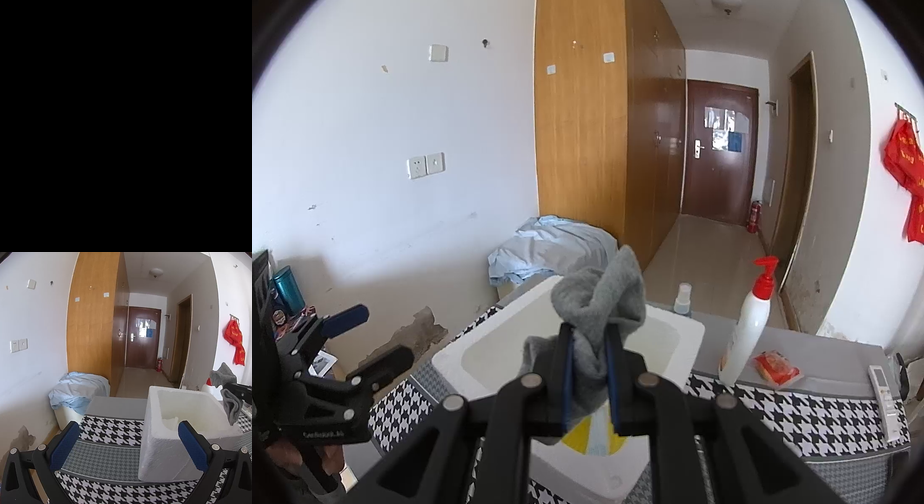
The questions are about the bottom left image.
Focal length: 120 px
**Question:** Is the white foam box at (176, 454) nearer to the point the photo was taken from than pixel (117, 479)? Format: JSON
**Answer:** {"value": true}

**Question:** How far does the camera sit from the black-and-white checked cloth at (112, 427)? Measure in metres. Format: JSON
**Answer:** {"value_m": 0.364}

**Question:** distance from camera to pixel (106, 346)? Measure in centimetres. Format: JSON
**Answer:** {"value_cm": 132.9}

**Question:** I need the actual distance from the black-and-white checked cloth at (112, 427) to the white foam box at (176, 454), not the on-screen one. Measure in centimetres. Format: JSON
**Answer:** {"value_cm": 26.2}

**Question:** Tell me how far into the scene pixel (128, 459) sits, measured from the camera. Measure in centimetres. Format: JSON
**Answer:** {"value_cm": 24.9}

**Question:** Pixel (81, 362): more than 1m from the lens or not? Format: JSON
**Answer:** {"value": true}

